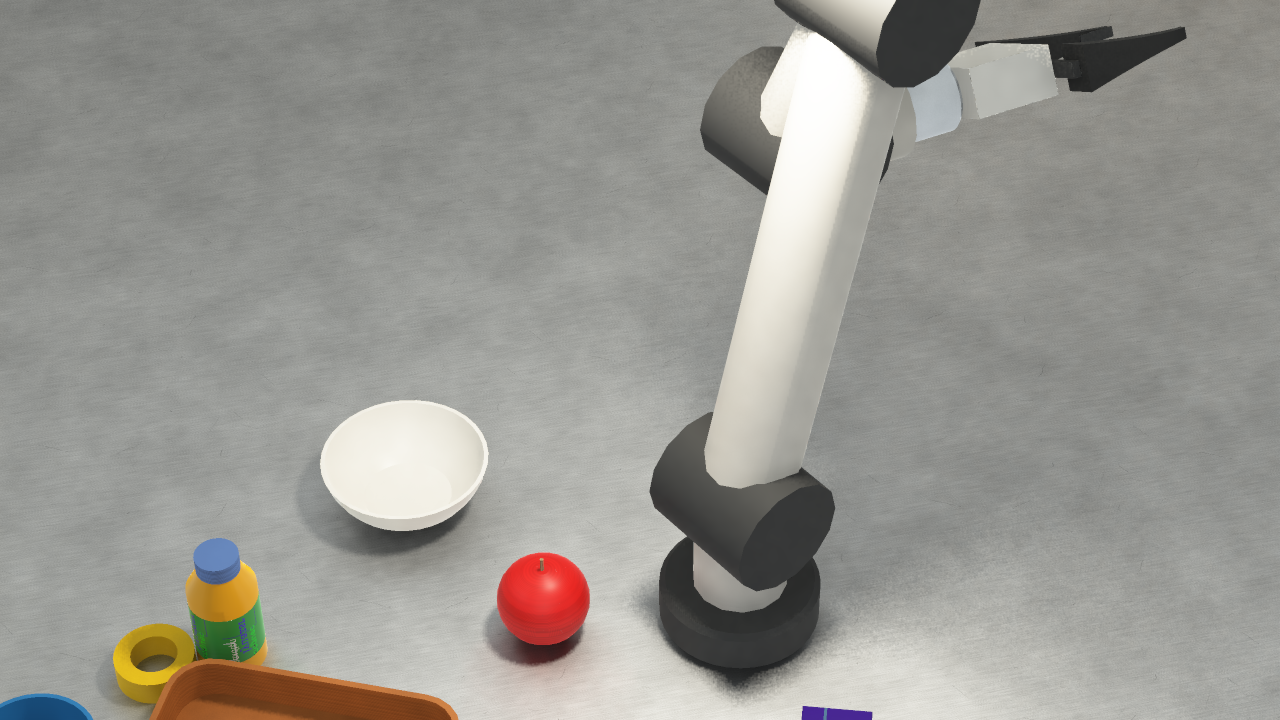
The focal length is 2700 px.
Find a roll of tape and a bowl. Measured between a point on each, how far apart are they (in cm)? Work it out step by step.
Roll of tape: pixel (144, 648), depth: about 184.4 cm
Bowl: pixel (404, 464), depth: about 197.9 cm
Offset across the image: about 20.5 cm
Depth offset = 197.9 - 184.4 = 13.5 cm
Distance = sqrt(offset across the image^2 + depth offset^2) = sqrt(20.5^2 + 13.5^2) = 24.5 cm
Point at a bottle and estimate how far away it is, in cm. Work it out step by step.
Position in the image: (225, 605)
Opposite edges: (189, 609), (259, 598)
Apparent size = sqrt((259 - 189)^2 + (609 - 598)^2) = 71 px
Real size: about 4.7 cm
Depth = focal length * real size / apparent size = 2700 * 4.7 / 71 = 178.7 cm
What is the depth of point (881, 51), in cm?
155.1
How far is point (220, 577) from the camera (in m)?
1.781
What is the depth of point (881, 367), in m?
2.058
